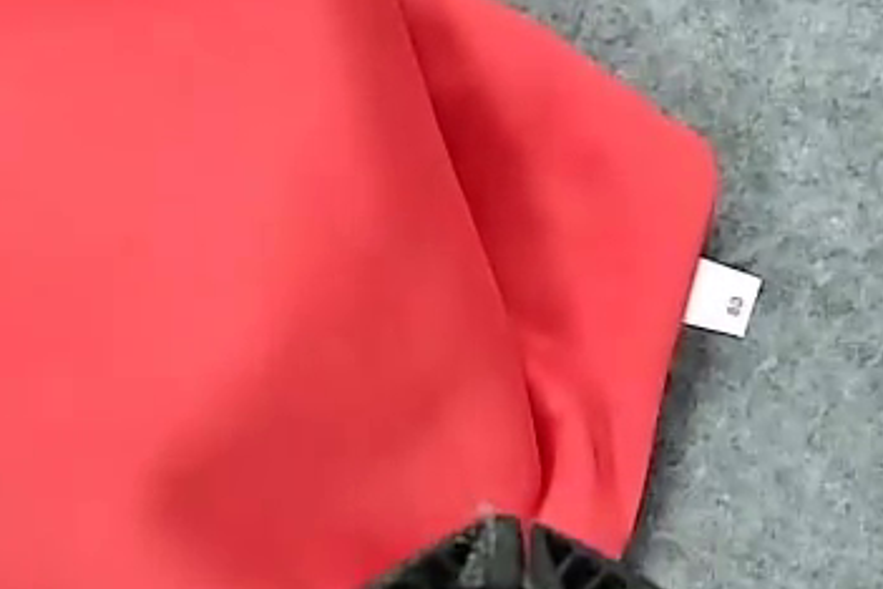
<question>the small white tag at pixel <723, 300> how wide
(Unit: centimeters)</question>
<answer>1.5 cm.</answer>
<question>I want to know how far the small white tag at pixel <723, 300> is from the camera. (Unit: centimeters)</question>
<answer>26.0 cm.</answer>
